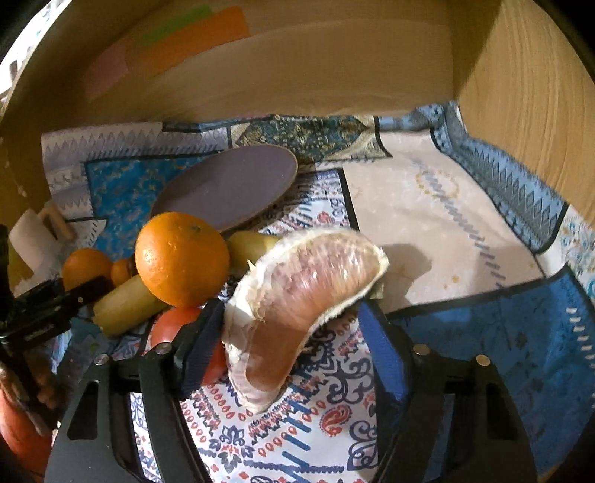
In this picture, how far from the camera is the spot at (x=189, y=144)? 33.7 centimeters.
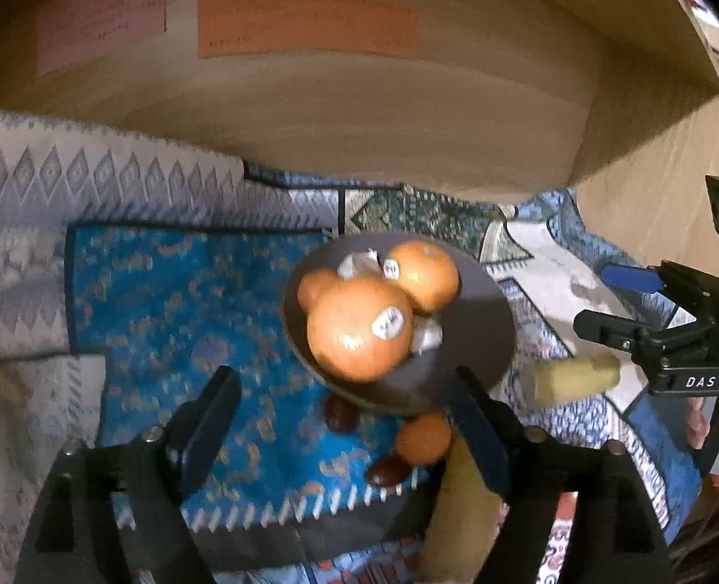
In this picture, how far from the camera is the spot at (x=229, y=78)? 21.3 centimeters.
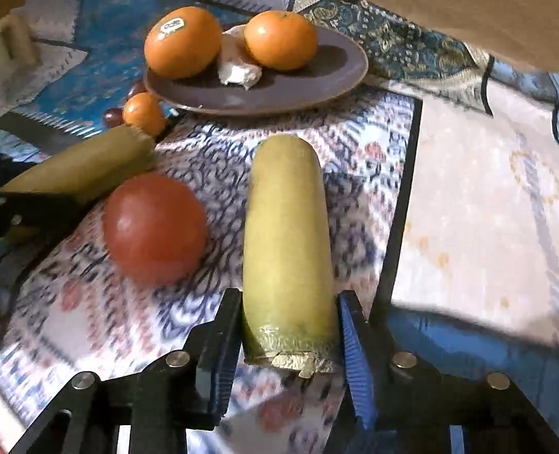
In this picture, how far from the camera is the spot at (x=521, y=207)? 16.8 centimeters.
